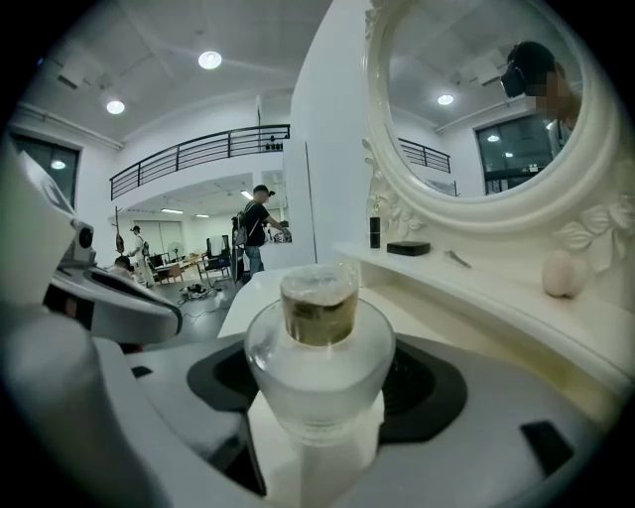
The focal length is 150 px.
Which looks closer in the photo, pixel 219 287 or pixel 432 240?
pixel 432 240

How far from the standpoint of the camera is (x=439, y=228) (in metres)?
0.239

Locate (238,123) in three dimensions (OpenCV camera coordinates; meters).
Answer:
(-2.259, -3.632, 3.112)

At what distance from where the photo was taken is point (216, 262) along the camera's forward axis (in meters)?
2.797

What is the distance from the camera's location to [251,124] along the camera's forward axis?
3225 mm

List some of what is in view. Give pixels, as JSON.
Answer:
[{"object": "small container", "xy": [317, 336]}]

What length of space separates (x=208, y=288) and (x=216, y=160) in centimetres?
307.3

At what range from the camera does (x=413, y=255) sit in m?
0.239

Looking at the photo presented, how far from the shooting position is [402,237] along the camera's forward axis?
1.125 ft

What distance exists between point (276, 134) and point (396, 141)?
443.9 centimetres

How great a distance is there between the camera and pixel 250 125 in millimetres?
3221

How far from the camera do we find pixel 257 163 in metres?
3.242

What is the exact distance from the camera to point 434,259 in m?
0.212

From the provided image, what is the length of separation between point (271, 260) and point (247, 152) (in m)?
3.303

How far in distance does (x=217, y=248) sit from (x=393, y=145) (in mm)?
3545

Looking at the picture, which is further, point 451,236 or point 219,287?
point 219,287

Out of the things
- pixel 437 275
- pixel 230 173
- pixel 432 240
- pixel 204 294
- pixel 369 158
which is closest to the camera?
pixel 437 275

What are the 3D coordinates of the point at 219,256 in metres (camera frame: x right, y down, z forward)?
(-2.147, 0.071, 2.889)
